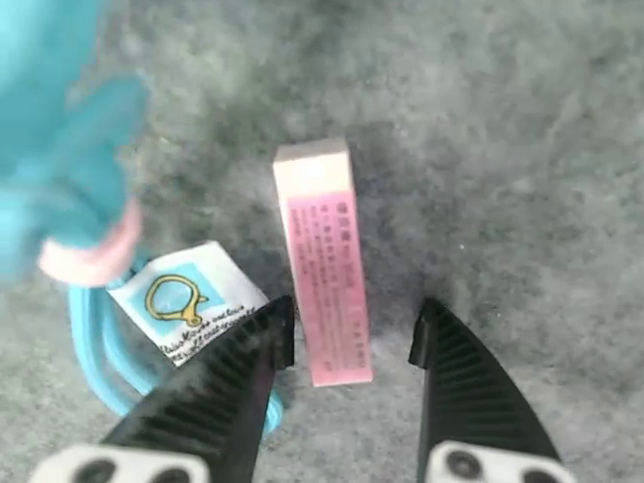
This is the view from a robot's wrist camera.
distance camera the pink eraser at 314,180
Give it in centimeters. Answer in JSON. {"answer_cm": 9.3}
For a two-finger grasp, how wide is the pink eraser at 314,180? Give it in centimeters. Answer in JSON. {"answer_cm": 1.6}
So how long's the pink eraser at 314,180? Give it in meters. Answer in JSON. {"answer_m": 0.060}
